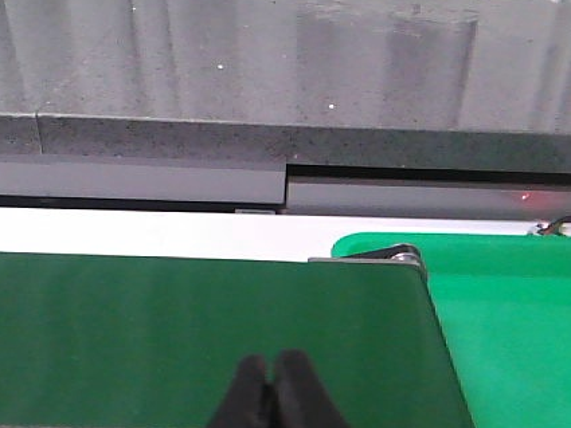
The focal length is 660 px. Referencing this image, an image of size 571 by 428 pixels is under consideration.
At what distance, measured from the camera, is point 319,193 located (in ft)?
2.086

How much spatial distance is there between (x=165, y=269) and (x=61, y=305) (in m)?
0.070

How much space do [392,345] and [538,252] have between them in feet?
0.767

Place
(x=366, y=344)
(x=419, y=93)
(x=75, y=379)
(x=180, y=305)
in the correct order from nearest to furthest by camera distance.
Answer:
(x=75, y=379) < (x=366, y=344) < (x=180, y=305) < (x=419, y=93)

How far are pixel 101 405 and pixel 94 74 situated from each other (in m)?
0.445

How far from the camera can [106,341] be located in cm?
36.4

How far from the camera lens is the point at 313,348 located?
0.368 metres

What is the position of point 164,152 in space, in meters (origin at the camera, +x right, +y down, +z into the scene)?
(-0.110, -0.056, 0.601)

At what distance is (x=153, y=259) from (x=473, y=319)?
247 millimetres

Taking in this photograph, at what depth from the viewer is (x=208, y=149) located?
23.67 inches

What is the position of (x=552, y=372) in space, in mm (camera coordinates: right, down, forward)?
(182, 108, 457)

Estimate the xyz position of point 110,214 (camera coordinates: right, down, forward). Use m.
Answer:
(-0.165, 0.000, 0.621)

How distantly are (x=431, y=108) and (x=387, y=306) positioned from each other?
29.7cm

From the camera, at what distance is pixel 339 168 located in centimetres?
63.7

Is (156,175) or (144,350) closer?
(144,350)

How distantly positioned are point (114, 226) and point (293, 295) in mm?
256

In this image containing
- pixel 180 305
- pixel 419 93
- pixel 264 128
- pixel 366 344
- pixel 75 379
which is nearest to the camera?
pixel 75 379

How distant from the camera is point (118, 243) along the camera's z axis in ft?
1.896

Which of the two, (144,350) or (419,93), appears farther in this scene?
(419,93)

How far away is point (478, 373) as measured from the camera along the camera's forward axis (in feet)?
1.488

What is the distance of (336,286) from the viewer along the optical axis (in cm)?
42.0

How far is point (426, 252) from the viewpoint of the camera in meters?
0.549

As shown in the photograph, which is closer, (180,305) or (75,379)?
(75,379)
